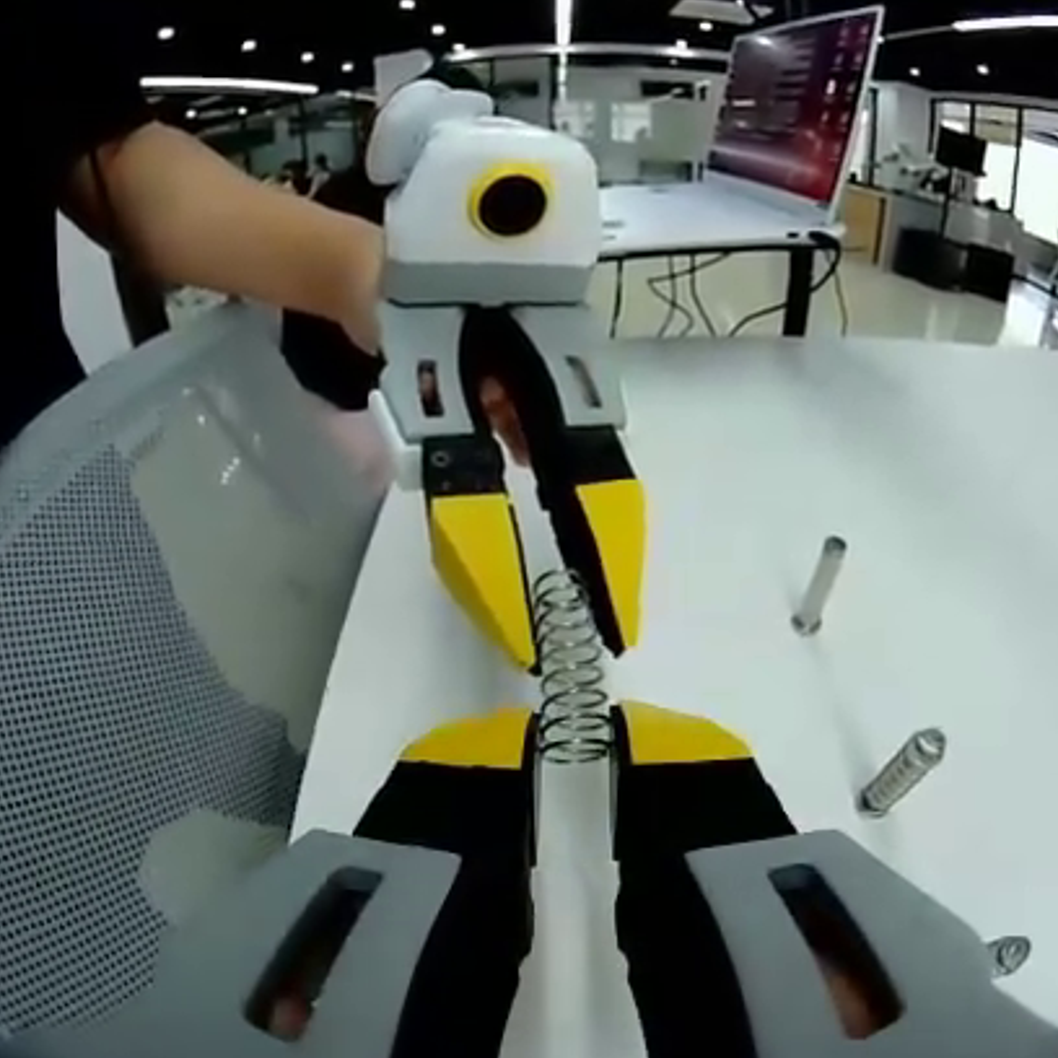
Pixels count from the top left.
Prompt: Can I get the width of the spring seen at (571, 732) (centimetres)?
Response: 1.6 cm

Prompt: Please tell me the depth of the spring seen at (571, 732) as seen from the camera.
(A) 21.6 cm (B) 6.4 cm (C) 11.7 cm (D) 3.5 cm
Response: (C) 11.7 cm

